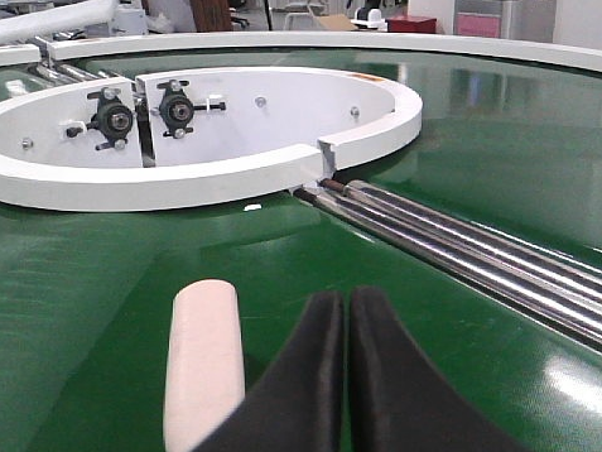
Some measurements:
Report the depth value at pixel <298, 284>.
a. 237 mm
b. 502 mm
c. 2243 mm
d. 1061 mm
b. 502 mm
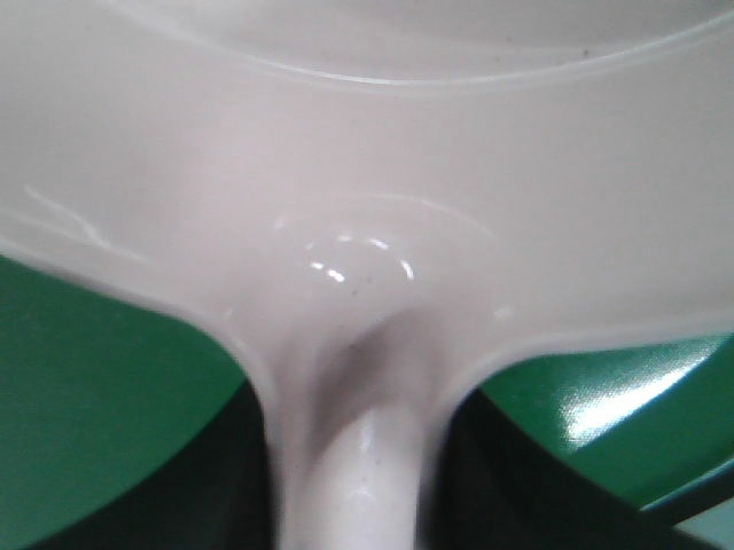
Report the depth value at pixel <179, 490>.
a. 69 mm
b. 39 mm
c. 22 mm
a. 69 mm
